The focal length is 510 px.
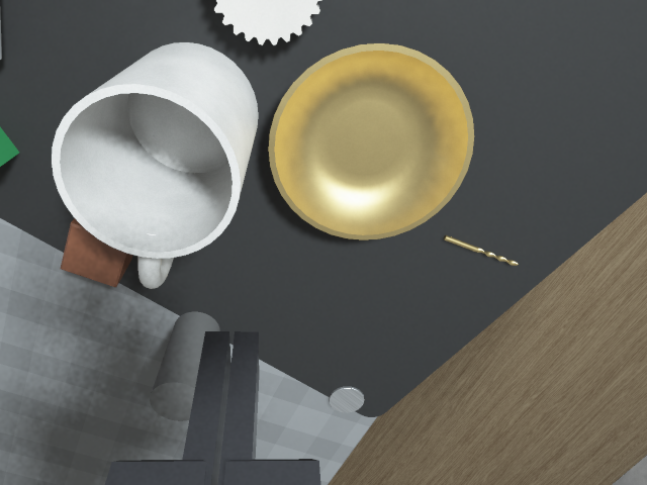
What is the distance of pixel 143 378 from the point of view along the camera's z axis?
358mm

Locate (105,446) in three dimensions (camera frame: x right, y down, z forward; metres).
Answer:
(-0.171, 0.159, 0.392)

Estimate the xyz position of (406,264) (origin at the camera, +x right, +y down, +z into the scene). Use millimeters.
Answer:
(51, 13, 316)

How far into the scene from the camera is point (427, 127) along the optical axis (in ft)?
0.879

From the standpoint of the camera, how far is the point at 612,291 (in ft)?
4.605

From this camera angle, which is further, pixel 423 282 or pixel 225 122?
pixel 423 282

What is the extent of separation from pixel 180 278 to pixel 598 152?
25.0cm

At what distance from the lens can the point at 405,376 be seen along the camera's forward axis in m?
0.363

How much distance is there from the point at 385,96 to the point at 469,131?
0.045 meters

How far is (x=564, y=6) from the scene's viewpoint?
0.810 ft

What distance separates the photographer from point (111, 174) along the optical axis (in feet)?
0.749

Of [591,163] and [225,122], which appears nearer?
[225,122]

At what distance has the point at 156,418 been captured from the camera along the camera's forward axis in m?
0.379

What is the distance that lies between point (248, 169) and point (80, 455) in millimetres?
283

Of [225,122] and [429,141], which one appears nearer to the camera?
[225,122]

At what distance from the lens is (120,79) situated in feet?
0.593

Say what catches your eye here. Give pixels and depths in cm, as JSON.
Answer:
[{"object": "mug", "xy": [159, 155], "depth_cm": 27.1}, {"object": "bowl", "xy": [371, 141], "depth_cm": 27.2}, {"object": "cube", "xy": [93, 257], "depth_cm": 27.0}, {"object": "coin", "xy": [346, 399], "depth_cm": 37.0}, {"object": "cylinder", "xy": [181, 367], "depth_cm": 28.5}]

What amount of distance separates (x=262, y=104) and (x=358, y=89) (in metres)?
0.050
